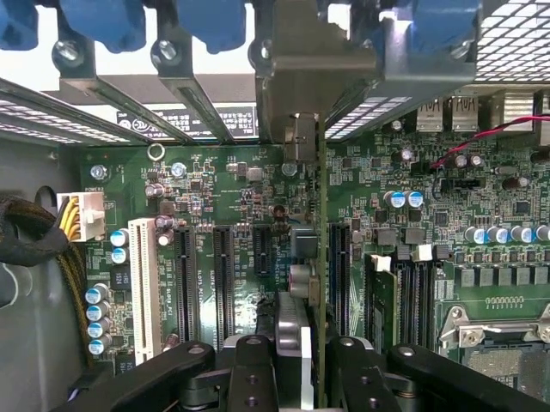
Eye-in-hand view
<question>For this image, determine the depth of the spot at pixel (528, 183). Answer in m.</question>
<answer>0.17 metres.</answer>
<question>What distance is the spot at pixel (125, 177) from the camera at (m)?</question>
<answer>0.18 metres.</answer>
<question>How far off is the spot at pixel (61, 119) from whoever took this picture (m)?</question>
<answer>0.11 metres.</answer>
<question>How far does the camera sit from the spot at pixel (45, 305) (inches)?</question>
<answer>6 inches.</answer>
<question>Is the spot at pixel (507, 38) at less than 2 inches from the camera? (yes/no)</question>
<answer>No.</answer>
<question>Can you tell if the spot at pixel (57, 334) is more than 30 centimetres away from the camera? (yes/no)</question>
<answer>No.</answer>
